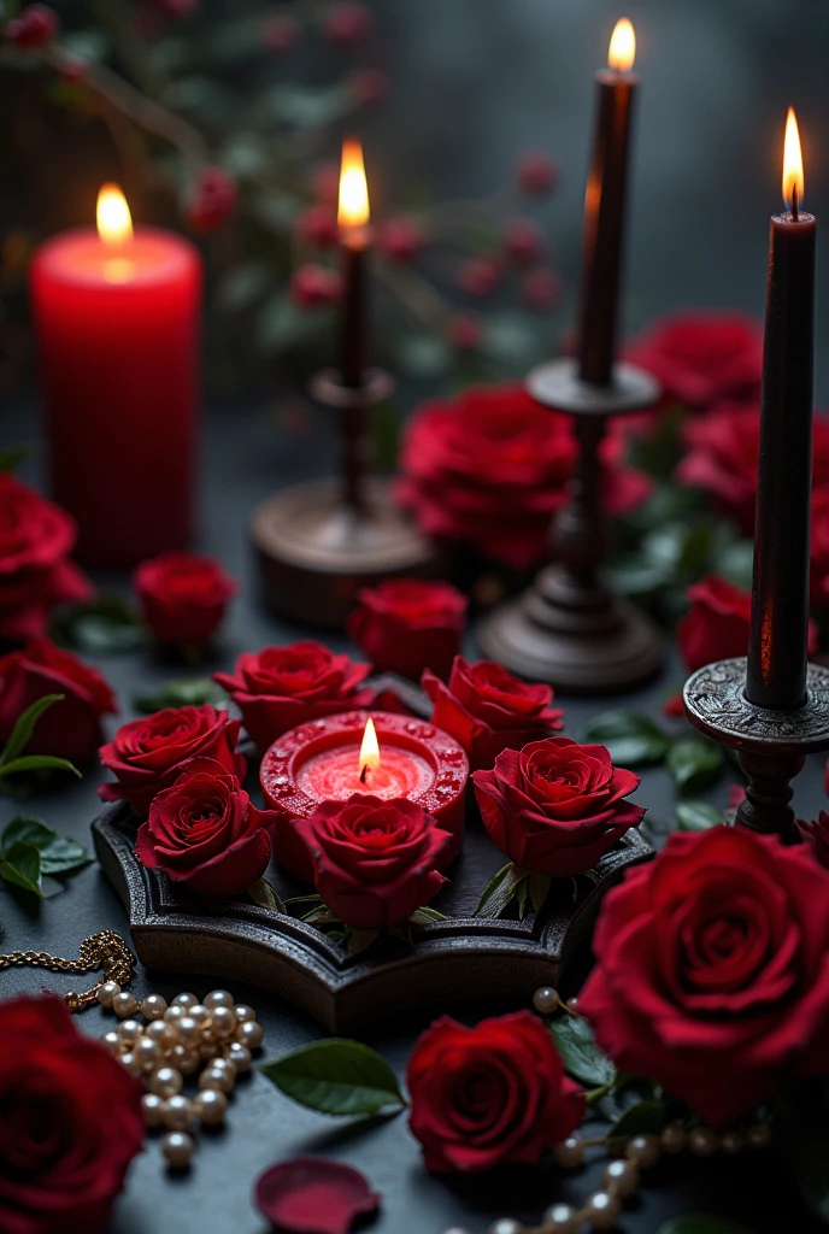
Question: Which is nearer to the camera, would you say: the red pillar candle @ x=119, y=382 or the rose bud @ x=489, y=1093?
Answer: The rose bud

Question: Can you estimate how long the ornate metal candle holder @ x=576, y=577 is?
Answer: 12.8 centimetres

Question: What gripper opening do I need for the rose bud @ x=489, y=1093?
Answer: 5.1 centimetres

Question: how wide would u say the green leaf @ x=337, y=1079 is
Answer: 2.4 centimetres

